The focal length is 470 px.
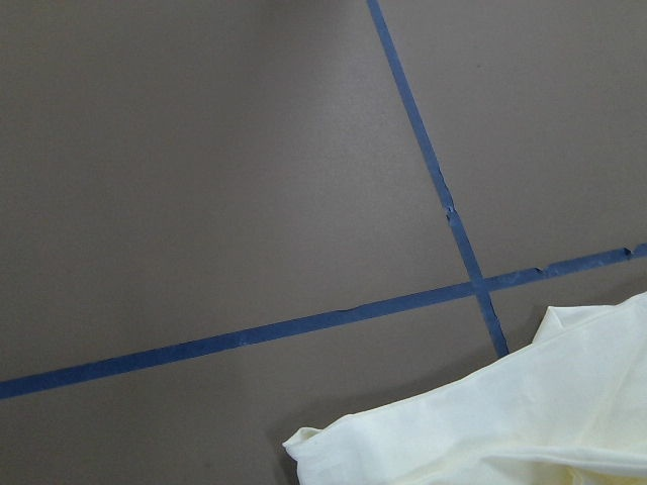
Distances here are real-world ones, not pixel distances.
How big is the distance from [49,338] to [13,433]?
54mm

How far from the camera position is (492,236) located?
0.345m

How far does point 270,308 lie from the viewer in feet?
0.999

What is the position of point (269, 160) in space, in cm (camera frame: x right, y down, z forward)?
(-4.0, -6.3, 34.5)

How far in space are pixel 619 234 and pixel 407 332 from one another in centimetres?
18.9

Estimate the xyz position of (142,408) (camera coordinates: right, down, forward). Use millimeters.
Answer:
(-106, 95, 274)

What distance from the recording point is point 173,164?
0.334 m

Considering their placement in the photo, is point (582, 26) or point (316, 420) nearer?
point (316, 420)

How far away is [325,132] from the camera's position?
36.0cm

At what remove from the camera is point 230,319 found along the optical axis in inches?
11.76

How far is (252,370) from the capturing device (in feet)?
0.950

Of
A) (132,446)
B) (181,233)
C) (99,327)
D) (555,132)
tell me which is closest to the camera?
(132,446)

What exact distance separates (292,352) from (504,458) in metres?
0.145

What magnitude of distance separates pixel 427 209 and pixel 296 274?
109 mm

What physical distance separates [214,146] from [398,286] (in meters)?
0.167

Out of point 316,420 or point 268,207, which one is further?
point 268,207

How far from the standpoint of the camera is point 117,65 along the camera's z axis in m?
0.359

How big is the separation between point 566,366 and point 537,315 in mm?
37

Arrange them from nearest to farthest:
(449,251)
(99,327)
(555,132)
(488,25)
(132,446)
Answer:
(132,446)
(99,327)
(449,251)
(555,132)
(488,25)

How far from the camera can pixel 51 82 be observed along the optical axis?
34.7 cm

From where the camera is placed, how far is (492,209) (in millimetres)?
353

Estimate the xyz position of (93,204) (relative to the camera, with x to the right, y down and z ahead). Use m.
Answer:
(-0.155, -0.027, 0.316)

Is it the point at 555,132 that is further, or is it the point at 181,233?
the point at 555,132
